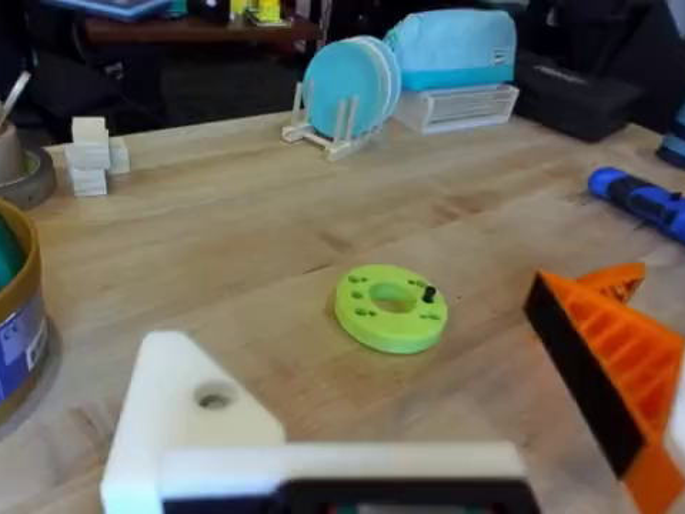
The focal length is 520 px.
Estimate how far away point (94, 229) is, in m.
0.49
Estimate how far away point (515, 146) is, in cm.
75.7
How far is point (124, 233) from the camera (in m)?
0.48
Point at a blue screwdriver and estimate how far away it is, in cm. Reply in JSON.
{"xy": [677, 214], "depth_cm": 57.3}
